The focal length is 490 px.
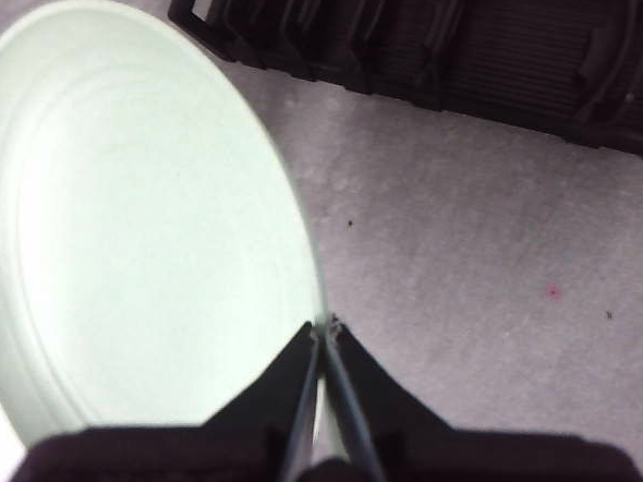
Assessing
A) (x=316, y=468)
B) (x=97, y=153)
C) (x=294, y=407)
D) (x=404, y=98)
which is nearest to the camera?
(x=316, y=468)

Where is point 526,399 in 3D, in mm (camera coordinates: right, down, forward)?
(144, 111, 344)

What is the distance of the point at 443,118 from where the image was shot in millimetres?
382

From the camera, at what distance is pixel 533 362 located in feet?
1.130

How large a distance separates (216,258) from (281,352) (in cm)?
6.2

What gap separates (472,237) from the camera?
36.6 cm

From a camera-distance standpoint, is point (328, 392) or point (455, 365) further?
point (455, 365)

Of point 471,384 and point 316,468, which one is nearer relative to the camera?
point 316,468

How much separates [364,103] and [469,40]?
0.302 feet

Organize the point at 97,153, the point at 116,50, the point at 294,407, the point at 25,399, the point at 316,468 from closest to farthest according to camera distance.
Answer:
the point at 316,468 < the point at 294,407 < the point at 116,50 < the point at 97,153 < the point at 25,399

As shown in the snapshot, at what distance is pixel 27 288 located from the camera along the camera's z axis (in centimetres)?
20.2

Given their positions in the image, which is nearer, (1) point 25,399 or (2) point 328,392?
(2) point 328,392

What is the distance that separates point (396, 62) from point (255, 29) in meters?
0.125

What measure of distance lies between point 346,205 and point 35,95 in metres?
0.266

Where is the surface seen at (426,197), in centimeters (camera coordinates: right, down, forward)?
(8.2, -3.4, 38.2)

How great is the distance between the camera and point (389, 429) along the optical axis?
80mm

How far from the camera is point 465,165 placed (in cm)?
37.3

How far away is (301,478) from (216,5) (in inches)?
17.08

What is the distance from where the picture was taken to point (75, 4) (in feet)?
0.466

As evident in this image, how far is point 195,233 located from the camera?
163 mm

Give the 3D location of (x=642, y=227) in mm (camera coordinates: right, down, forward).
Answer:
(214, -9, 327)

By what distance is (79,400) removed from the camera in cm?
20.2
